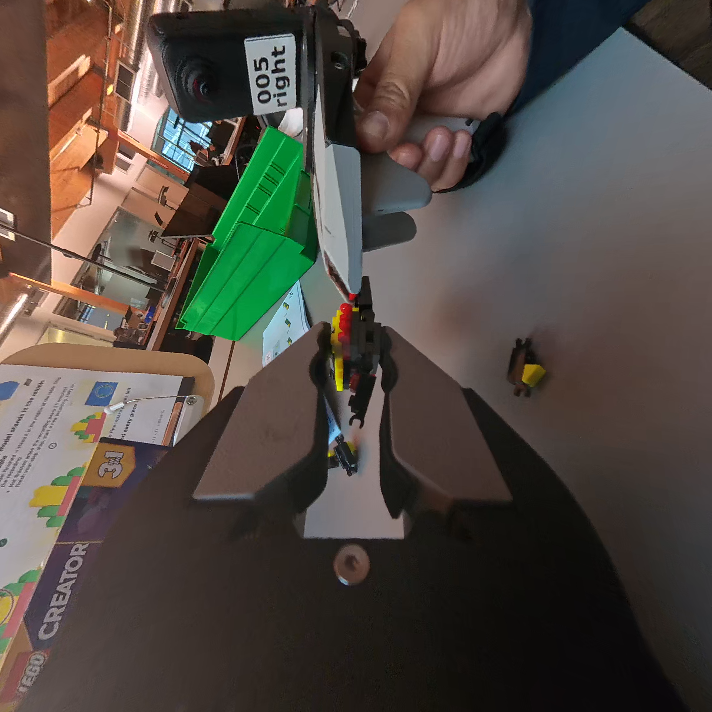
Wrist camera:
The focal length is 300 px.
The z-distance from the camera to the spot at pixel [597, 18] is 159 mm.
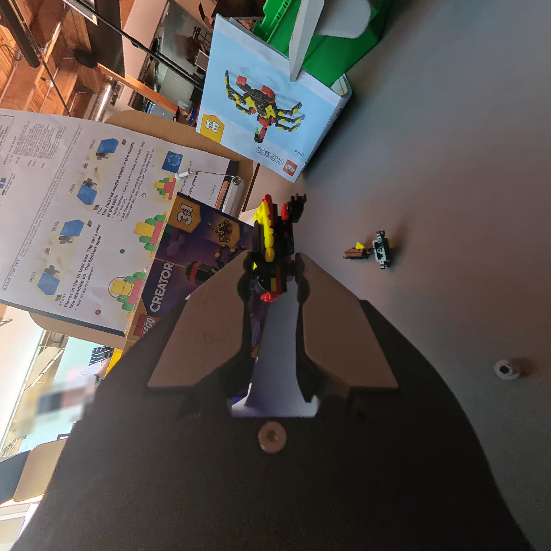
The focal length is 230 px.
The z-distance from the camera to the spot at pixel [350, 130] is 262 mm.
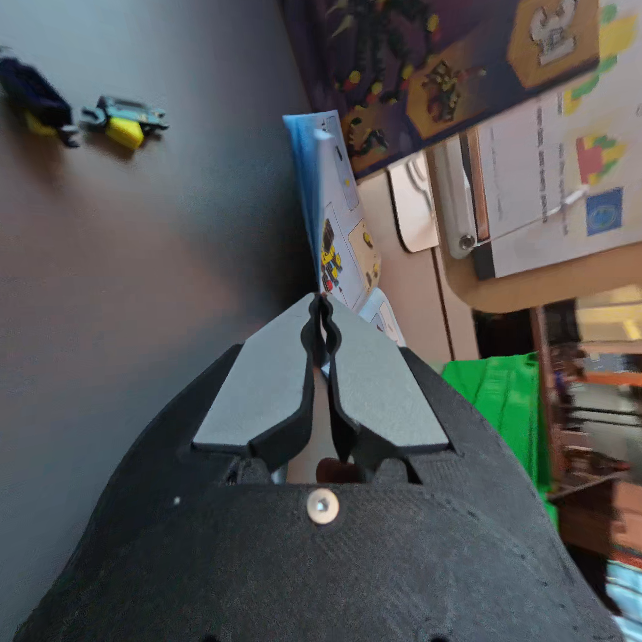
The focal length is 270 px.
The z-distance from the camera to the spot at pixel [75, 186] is 90 mm.
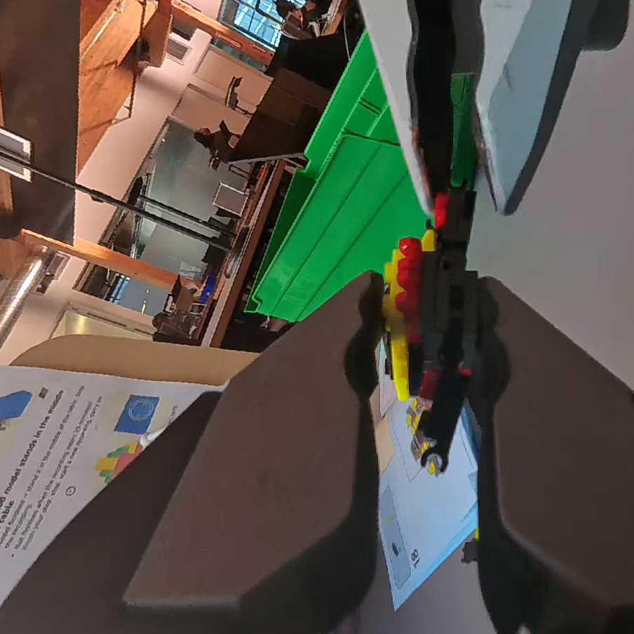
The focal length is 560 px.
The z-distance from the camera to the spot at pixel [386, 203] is 428 mm.
